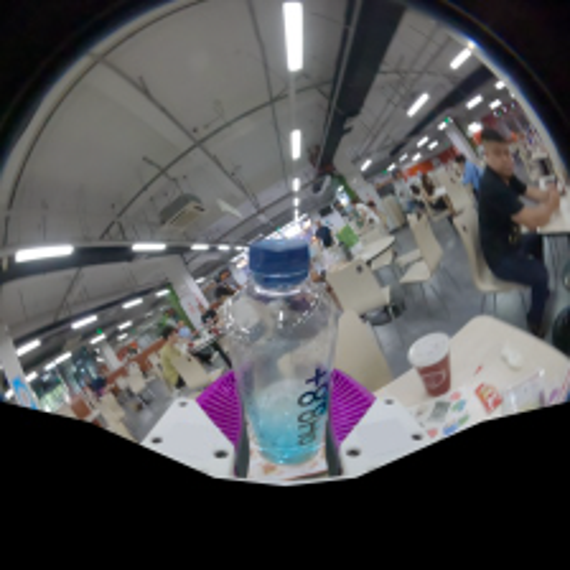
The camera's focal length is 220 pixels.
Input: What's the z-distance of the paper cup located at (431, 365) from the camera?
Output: 0.32 metres, roughly.
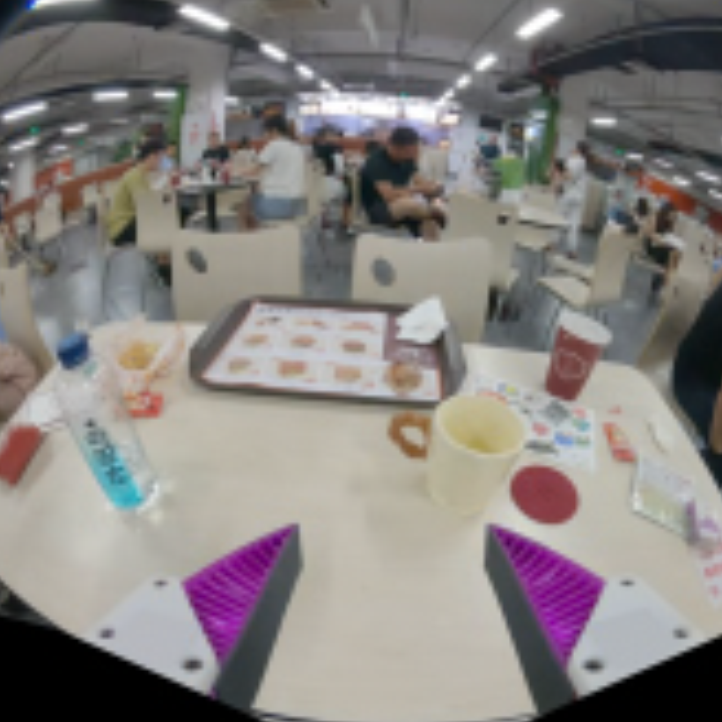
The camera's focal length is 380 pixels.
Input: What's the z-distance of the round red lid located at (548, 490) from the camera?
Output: 0.40 metres, roughly.
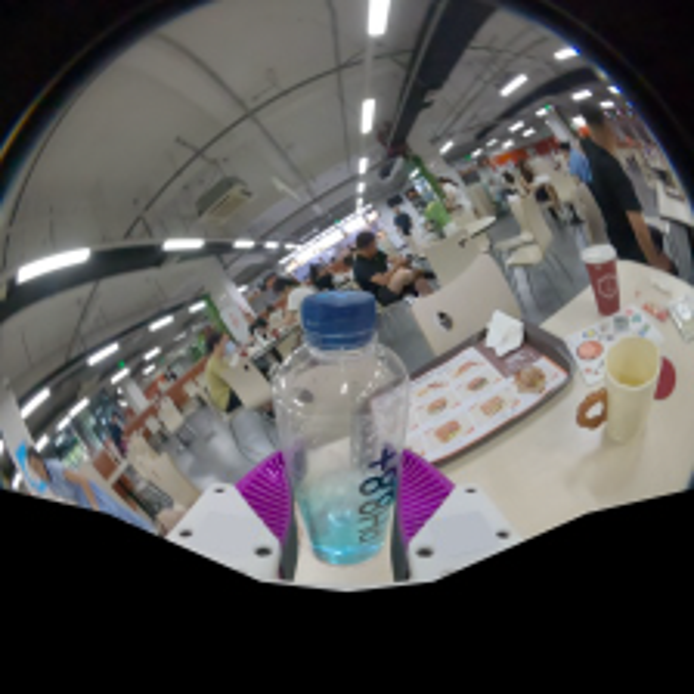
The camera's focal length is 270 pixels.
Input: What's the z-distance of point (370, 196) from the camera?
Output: 7.41 metres, roughly.
